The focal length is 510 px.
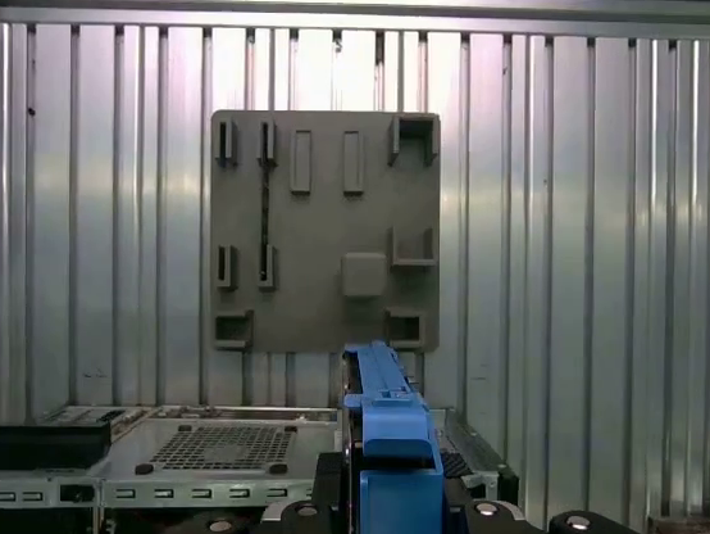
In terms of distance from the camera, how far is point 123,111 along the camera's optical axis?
537mm

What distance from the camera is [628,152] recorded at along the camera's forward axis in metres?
0.542

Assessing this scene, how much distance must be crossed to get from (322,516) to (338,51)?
511 millimetres

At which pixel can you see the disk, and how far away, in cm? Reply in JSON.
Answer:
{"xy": [390, 482], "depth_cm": 12.5}

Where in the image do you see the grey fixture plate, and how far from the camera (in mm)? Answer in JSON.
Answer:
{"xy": [321, 223], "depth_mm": 524}

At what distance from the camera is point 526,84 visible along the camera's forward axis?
1.781 feet

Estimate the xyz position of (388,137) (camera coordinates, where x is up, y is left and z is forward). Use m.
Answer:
(0.133, -0.035, 0.528)

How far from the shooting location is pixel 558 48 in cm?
53.9

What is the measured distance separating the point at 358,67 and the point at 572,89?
0.228 m

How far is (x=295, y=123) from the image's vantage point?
1.728 feet

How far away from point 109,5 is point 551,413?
63.4 cm

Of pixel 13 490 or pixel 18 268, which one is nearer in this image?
pixel 13 490

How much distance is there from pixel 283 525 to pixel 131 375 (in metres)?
0.480

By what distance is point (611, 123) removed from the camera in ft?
1.777

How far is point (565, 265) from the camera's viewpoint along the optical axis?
539 mm

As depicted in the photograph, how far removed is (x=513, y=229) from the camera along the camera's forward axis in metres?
0.537

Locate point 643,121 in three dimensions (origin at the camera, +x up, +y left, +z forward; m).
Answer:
(0.155, -0.308, 0.542)

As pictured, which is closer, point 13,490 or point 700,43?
point 13,490
